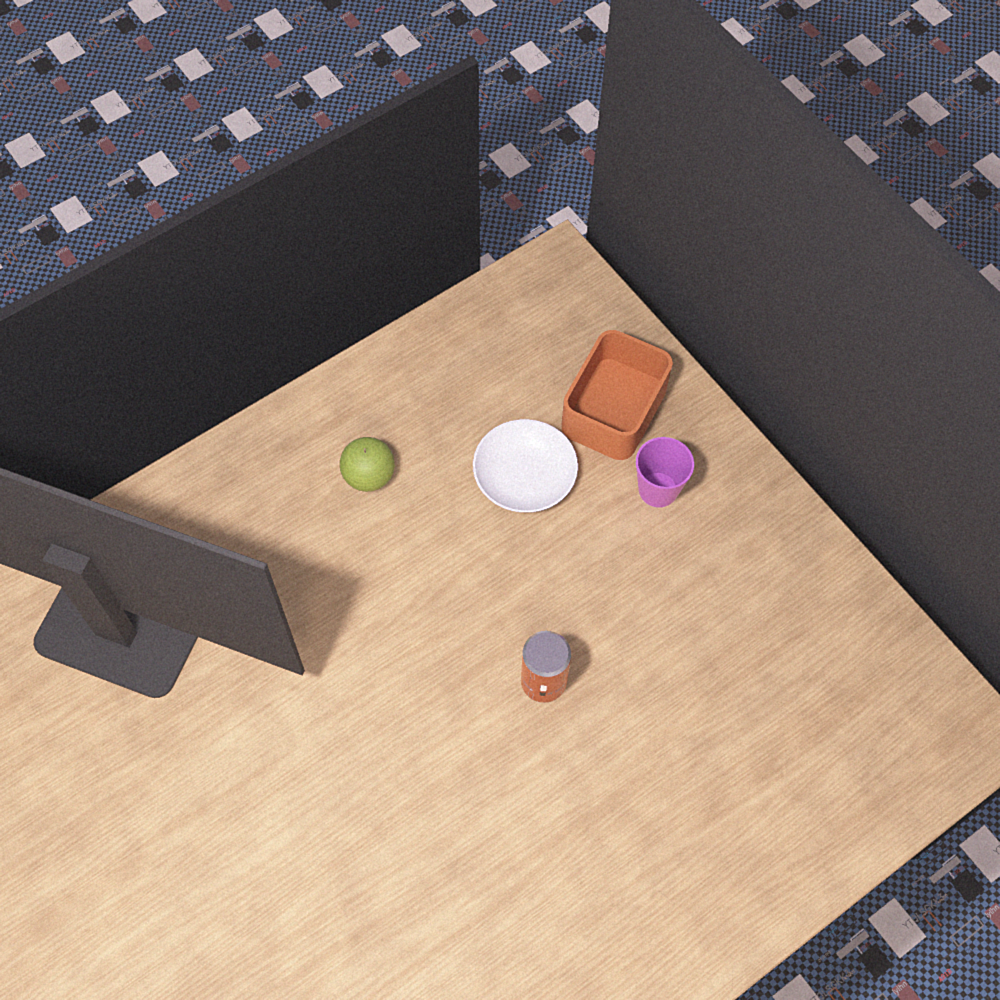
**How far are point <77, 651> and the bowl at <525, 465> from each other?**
I'd say 2.3 ft.

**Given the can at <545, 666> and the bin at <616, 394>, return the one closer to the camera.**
The can is closer to the camera.

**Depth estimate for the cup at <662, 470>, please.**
About 7.1 ft from the camera.

